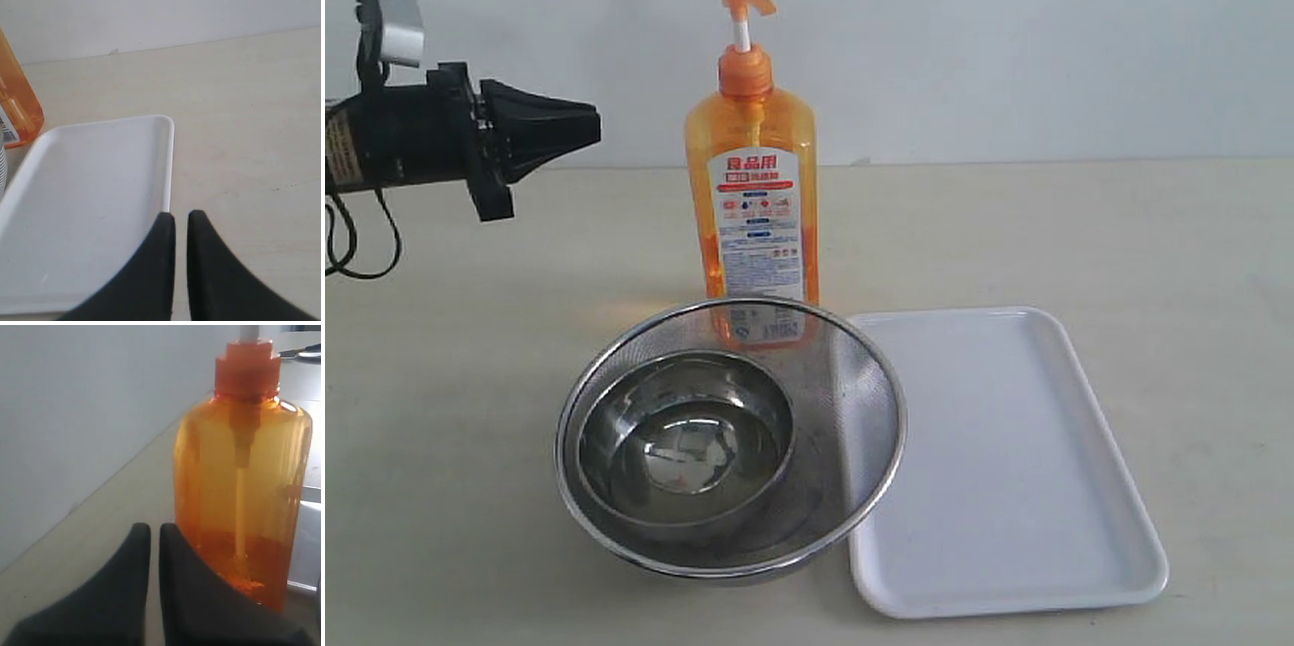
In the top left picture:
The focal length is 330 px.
sideways offset the white tray located at (76, 221) vs gripper
[metres] Use a full sentence.
Answer:
To be in line with the white tray located at (76, 221), the fingertips should slide 0.109 m left.
find the forward offset of the white tray located at (76, 221) from the fingertips along the gripper's axis
[metres] Use a full sentence.
Answer:
Depth-wise, along the approach, the white tray located at (76, 221) lies in front of the fingers by 0.202 m.
